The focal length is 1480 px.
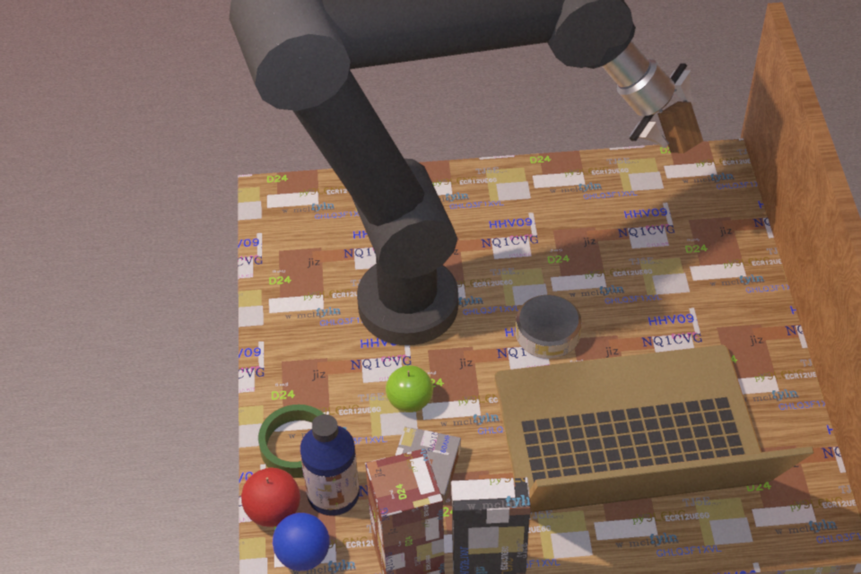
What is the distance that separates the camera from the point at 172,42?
3.32 metres

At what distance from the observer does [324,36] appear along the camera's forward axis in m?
1.51

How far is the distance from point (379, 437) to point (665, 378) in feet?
1.22

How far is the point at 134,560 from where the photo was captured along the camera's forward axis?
2.49m

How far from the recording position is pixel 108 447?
2.64m

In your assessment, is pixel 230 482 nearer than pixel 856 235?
No

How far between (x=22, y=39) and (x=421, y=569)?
6.769 ft

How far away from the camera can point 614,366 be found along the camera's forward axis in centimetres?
190.5

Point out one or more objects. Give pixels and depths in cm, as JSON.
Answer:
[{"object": "laptop", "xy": [633, 429], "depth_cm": 184.2}, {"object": "block", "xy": [680, 126], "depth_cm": 187.6}]

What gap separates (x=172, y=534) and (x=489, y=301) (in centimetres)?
84.3

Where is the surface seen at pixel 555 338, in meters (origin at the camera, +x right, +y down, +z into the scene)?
(0.161, 0.066, 1.906)

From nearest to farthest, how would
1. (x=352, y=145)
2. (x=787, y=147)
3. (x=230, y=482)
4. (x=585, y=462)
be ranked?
(x=352, y=145) < (x=585, y=462) < (x=787, y=147) < (x=230, y=482)

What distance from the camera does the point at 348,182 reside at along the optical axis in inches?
68.01

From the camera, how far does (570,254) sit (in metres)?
2.04

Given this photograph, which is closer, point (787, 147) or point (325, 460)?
point (325, 460)

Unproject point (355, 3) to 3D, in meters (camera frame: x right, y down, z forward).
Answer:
(-0.080, -0.304, 1.586)

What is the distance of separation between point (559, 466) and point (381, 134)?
46.2 cm

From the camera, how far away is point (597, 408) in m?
1.86
